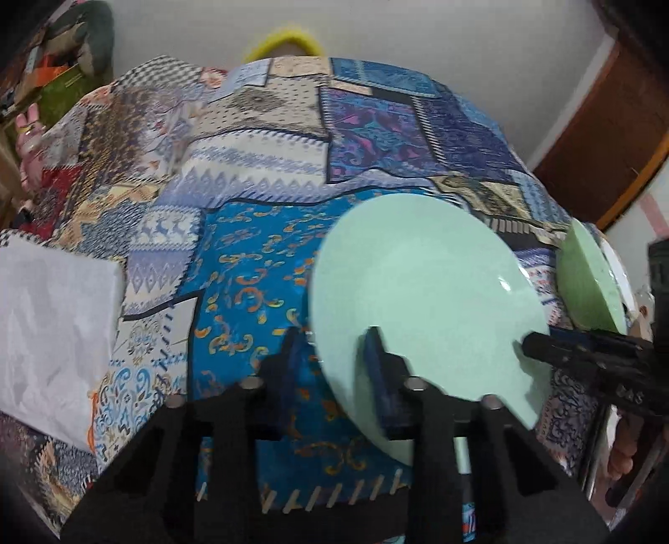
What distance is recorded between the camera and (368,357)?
0.101 meters

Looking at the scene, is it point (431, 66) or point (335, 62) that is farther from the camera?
point (431, 66)

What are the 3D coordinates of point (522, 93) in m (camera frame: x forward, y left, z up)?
(1.095, -1.300, 1.231)

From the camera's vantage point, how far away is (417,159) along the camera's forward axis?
0.362 meters

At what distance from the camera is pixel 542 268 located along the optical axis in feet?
0.607

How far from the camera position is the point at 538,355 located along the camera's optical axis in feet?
0.425

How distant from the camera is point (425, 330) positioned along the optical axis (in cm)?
14.0

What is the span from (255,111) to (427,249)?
333 millimetres

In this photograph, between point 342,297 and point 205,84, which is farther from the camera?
point 205,84

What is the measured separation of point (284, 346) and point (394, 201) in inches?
4.70

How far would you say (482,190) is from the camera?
0.984 ft

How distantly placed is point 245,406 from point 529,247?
0.257 meters

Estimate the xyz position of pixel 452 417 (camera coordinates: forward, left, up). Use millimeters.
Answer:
(61, -34, -43)

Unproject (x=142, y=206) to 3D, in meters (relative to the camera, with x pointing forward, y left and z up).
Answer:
(0.303, 0.294, 0.098)

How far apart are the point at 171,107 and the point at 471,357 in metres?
0.658

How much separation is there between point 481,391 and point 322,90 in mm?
514

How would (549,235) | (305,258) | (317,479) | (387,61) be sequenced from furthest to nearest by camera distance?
(387,61), (549,235), (305,258), (317,479)

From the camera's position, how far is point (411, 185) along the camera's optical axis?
269 mm

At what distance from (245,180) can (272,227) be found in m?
0.090

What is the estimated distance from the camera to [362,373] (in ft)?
0.355

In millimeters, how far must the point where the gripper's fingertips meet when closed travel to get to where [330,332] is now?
18

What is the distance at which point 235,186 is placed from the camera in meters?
0.261

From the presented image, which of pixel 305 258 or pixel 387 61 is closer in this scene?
pixel 305 258

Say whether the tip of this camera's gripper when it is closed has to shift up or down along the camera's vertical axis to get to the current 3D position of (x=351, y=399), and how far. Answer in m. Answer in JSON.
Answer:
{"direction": "down", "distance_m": 0.020}

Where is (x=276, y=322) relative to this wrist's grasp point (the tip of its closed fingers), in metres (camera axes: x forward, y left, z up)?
(0.001, 0.031, 0.007)

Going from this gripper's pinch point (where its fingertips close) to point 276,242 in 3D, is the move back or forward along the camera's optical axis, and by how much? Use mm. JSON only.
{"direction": "forward", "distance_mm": 65}

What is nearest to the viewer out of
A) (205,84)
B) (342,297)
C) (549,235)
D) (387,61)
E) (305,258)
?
(342,297)
